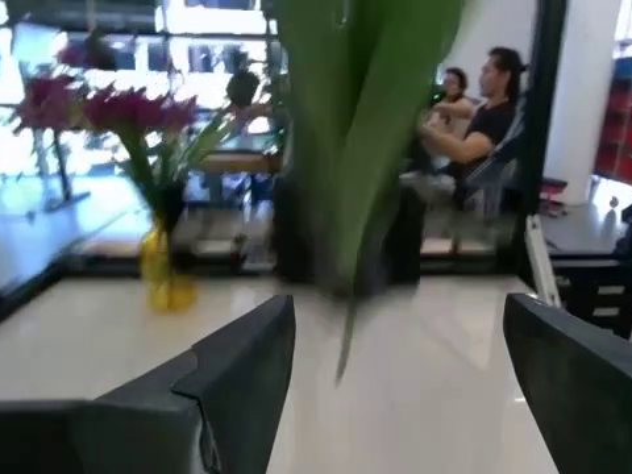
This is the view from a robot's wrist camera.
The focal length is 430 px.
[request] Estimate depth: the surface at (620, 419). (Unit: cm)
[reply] It's 6.1 cm away.
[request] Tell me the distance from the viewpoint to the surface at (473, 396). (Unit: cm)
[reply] Its depth is about 40.8 cm.
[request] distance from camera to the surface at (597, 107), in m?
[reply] About 3.697 m.
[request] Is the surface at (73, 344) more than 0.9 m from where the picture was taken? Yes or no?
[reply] No.
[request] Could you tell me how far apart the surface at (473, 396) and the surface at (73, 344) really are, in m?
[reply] 0.447 m
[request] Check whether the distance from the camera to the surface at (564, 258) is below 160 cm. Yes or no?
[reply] Yes.
